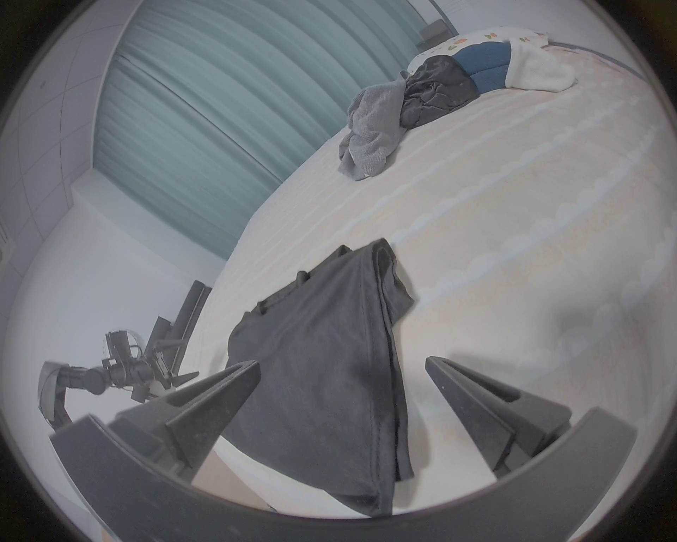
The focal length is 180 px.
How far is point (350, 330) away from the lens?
0.147m

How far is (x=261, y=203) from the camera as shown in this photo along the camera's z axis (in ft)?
5.442

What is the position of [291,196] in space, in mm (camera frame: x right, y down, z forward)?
(-192, -309, 708)

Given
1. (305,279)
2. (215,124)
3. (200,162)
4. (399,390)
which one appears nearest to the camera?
(399,390)

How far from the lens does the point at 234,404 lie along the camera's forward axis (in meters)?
0.064

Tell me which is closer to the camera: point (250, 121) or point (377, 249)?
point (377, 249)

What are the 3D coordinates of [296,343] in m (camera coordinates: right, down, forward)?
(-0.043, 0.075, 0.181)

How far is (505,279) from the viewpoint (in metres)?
0.096

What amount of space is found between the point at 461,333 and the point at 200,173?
2138 mm

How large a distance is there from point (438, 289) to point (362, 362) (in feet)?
0.259

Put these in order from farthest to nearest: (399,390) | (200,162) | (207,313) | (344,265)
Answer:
1. (200,162)
2. (207,313)
3. (344,265)
4. (399,390)

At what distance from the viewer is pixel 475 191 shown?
142 millimetres

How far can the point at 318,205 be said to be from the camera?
403 millimetres

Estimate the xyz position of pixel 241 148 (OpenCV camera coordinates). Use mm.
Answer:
(-813, -1029, 1247)

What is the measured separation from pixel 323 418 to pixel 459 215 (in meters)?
0.207

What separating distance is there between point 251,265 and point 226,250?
203.5 centimetres

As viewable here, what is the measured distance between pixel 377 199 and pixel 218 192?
76.27 inches

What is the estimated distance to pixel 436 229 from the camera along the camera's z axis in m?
0.156

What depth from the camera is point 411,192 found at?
0.676ft

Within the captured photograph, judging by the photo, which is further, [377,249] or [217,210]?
[217,210]

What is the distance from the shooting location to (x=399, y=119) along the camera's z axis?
0.289 metres

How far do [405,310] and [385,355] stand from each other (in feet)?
0.120

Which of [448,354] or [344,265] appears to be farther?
[344,265]
